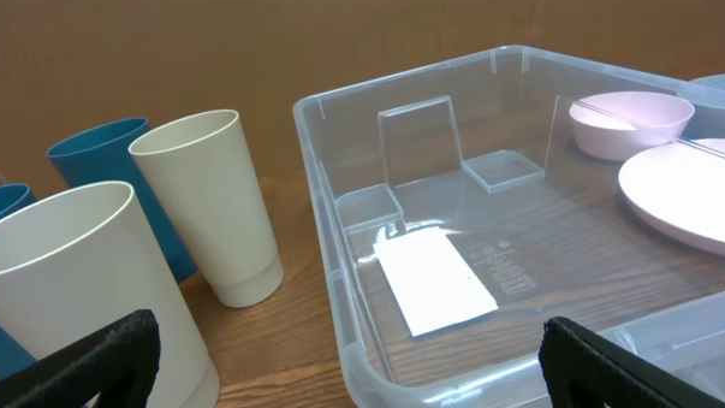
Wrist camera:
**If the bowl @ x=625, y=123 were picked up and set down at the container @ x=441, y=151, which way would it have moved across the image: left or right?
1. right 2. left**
2

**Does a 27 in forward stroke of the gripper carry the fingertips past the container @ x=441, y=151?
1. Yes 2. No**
1

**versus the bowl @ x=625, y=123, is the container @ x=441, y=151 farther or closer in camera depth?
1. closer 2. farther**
2

